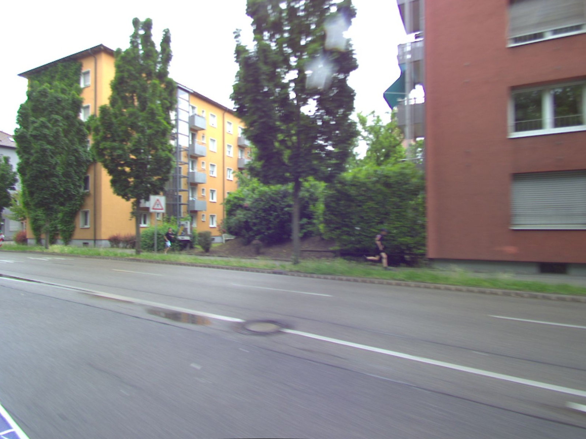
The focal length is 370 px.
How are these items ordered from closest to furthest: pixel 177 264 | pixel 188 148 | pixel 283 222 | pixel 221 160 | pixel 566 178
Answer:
pixel 566 178 < pixel 177 264 < pixel 283 222 < pixel 188 148 < pixel 221 160

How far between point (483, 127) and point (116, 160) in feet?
50.1

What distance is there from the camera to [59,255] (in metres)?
21.6

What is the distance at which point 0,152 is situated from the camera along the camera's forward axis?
4853cm

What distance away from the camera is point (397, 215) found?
1309 cm

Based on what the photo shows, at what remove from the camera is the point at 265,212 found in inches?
713

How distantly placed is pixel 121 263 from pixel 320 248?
9359 millimetres

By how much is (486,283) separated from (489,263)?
285 centimetres

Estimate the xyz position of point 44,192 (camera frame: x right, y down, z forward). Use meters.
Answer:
(-16.54, -1.77, 23.20)

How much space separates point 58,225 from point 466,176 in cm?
3014

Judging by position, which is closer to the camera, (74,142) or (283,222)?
(283,222)

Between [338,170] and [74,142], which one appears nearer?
[338,170]

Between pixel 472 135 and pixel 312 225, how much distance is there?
8.92 meters

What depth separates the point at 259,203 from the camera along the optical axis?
18.2 m

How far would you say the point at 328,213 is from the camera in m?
15.4

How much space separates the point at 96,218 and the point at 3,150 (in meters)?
34.7

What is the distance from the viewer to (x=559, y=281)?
9114mm

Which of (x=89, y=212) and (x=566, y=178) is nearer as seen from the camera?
(x=566, y=178)

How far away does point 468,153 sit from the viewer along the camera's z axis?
12.1 metres

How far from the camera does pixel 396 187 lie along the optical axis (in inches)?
535

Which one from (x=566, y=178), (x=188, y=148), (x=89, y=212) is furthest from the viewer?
(x=188, y=148)

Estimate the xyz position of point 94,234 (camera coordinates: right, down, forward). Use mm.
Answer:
(-15487, 1113, 27468)

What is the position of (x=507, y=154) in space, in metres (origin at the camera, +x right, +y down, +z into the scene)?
(6.50, -1.94, 11.65)
